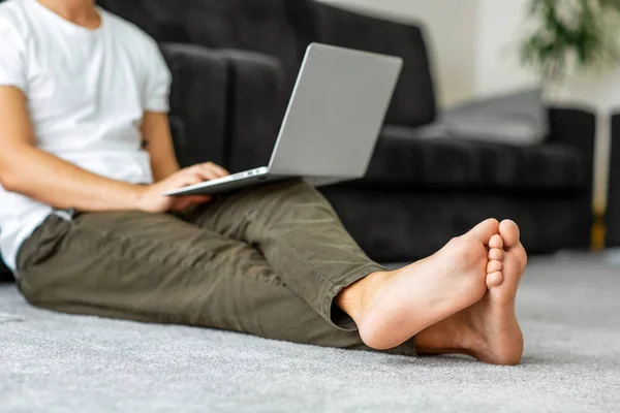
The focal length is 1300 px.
Comparing pixel (100, 203) and pixel (481, 243), the smaller distance from the camera belongs to pixel (481, 243).
By my estimate, the laptop at (324, 122) is 1.94 m from the camera.
From the viewpoint of this photo, pixel (117, 45) is 2.19 m away.
The straight-line distance between pixel (100, 203) and the laptop at (324, 122) is 0.38 m.
Along the camera's viewing axis, pixel (331, 78) is 1.92 m out.
Going straight from pixel (331, 78) to pixel (481, 243) covers 0.41 m.
